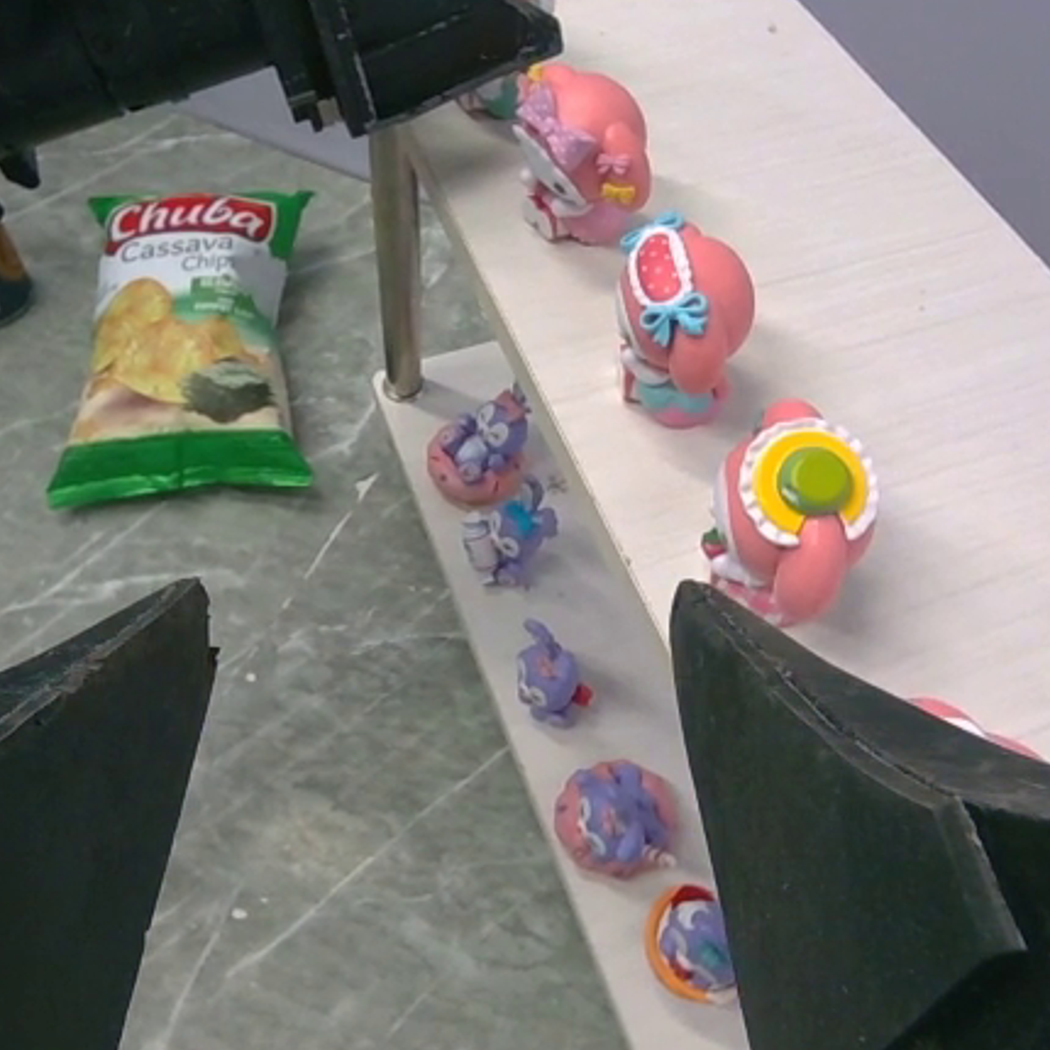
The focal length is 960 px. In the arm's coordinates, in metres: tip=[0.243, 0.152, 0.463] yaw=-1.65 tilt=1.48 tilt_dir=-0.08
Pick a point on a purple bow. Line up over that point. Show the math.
Purple bow: at (565, 142)
Going straight down, the gripper lands at: (462, 987)
Offset right in the image ≈ 0.033 m
Offset up in the image ≈ 0.189 m
Image right, in the arm's axes = (cos(yaw), sin(yaw)) = (cos(-1.65), sin(-1.65)) = (-0.079, -0.997)
Image up, in the arm's axes = (-sin(yaw), cos(yaw)) = (0.997, -0.079)
Move = offset right × image right + offset up × image up = 0.033 × (-0.079, -0.997) + 0.189 × (0.997, -0.079) = (0.186, -0.048) m
New position = tip + move = (0.243, 0.152) + (0.186, -0.048) = (0.429, 0.104) m
Distance to move = √(0.186² + (-0.048)²) = 0.192 m
Lined up before the move (within 0.02 m)? 0.192 ≥ 0.02, so no
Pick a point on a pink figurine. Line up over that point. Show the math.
Pink figurine: at (684, 289)
Going straight down, the gripper lands at: (462, 987)
Offset right in the image ≈ 0.062 m
Offset up in the image ≈ 0.123 m
Image right, in the arm's axes = (cos(yaw), sin(yaw)) = (cos(-1.65), sin(-1.65)) = (-0.079, -0.997)
Image up, in the arm's axes = (-sin(yaw), cos(yaw)) = (0.997, -0.079)
Move = offset right × image right + offset up × image up = 0.062 × (-0.079, -0.997) + 0.123 × (0.997, -0.079) = (0.118, -0.072) m
New position = tip + move = (0.243, 0.152) + (0.118, -0.072) = (0.361, 0.080) m
Distance to move = √(0.118² + (-0.072)²) = 0.138 m
Lined up before the move (within 0.02 m)? 0.138 ≥ 0.02, so no
